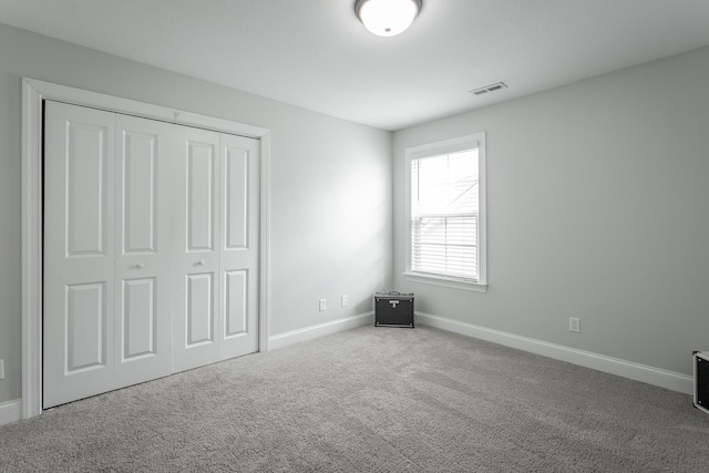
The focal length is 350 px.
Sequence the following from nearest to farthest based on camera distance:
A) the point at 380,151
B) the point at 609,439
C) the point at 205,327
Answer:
1. the point at 609,439
2. the point at 205,327
3. the point at 380,151

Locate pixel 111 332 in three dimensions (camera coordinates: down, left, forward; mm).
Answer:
(735, 1855, 2672)

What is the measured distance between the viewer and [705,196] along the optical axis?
2564mm

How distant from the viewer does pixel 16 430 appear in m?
2.17

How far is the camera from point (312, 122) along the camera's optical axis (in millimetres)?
3959

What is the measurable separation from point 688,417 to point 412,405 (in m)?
1.80

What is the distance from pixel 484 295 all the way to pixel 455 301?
387 mm

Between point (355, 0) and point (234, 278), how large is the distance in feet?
8.19

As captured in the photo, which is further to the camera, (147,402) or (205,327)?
(205,327)

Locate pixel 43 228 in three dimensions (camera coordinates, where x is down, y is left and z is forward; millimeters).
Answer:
(-53, 2139, 2412)

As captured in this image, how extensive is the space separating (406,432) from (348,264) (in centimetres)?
242

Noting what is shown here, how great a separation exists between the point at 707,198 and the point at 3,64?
4913mm

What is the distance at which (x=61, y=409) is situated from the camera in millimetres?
2412

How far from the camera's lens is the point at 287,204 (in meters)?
3.73

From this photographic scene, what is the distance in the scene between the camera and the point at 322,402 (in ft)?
8.23

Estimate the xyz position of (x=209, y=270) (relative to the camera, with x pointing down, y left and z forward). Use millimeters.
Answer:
(313, 1319, 3197)

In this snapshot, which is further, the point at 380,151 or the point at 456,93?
the point at 380,151

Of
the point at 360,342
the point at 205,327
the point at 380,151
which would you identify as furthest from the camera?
the point at 380,151

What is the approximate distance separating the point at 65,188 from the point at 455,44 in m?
2.98

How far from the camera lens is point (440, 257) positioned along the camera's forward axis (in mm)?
4387

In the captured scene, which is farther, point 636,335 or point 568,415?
point 636,335

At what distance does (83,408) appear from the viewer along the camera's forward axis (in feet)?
7.95

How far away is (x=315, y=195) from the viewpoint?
3990 millimetres
